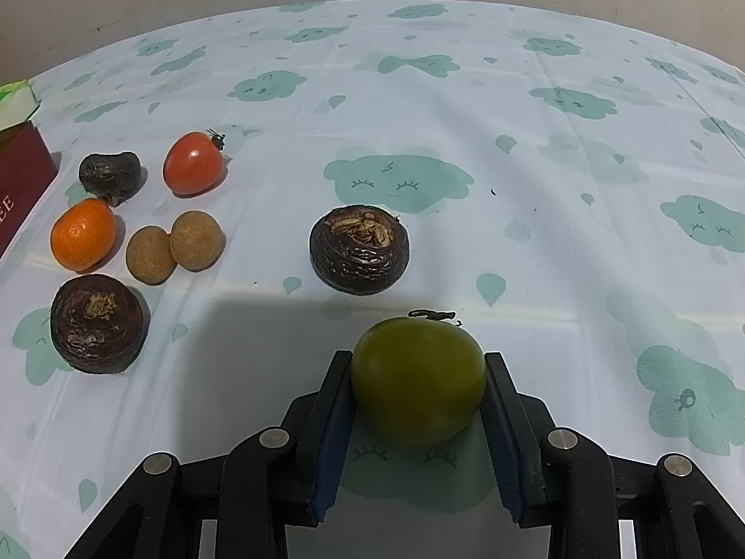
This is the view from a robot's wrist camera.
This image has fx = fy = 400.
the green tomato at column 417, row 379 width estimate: 36 mm
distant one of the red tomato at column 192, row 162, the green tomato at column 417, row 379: The red tomato
